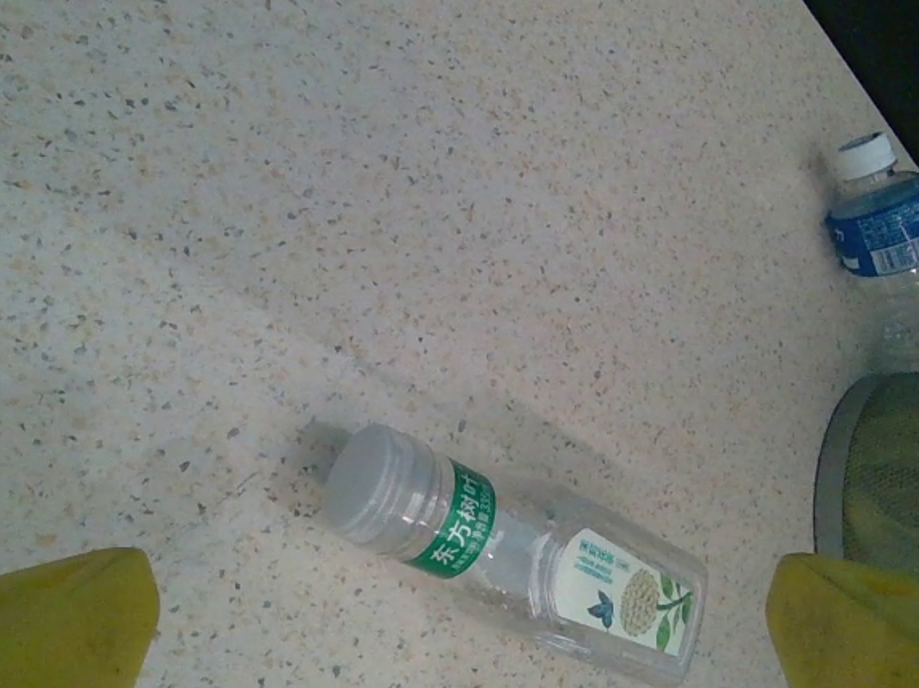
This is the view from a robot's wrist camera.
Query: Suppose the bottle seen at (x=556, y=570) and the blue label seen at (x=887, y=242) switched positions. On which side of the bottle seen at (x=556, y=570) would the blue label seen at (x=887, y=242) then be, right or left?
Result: left
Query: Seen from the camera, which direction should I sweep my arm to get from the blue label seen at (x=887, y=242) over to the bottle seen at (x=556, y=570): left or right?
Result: left
